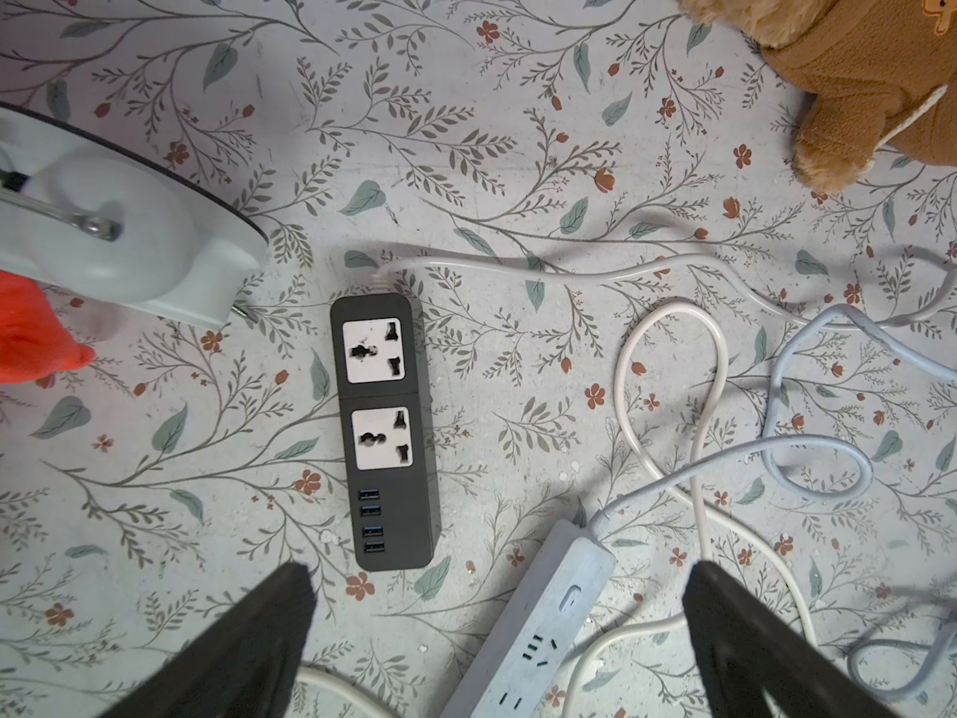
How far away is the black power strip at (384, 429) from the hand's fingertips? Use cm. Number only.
16.2
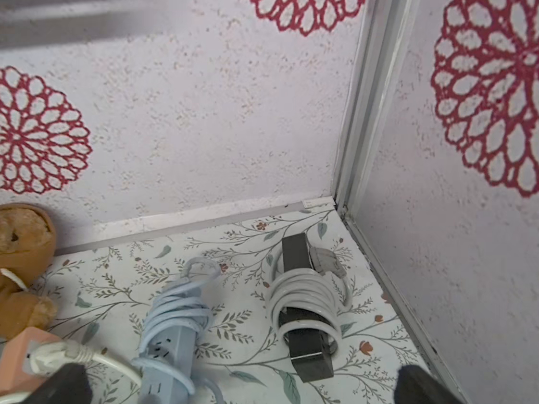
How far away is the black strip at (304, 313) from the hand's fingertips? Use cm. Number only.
24.9
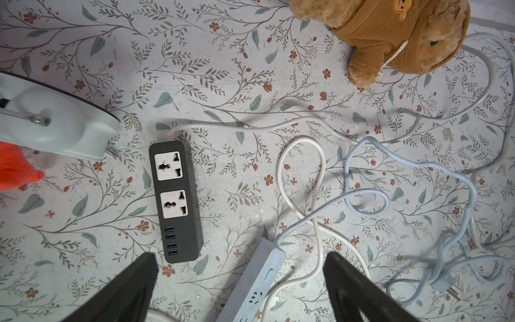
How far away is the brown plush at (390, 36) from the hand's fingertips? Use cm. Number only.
36.6
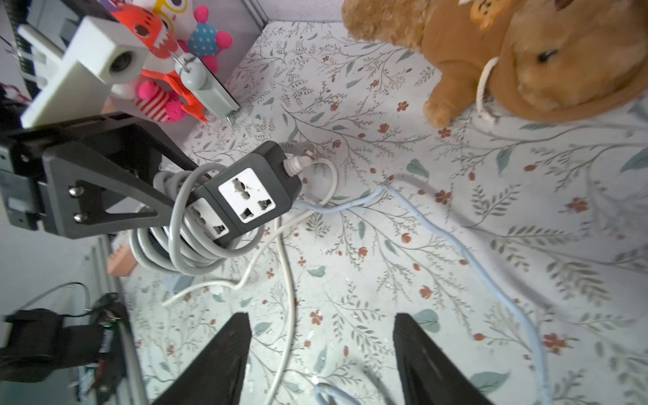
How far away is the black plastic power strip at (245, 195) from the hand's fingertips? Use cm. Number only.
11.3
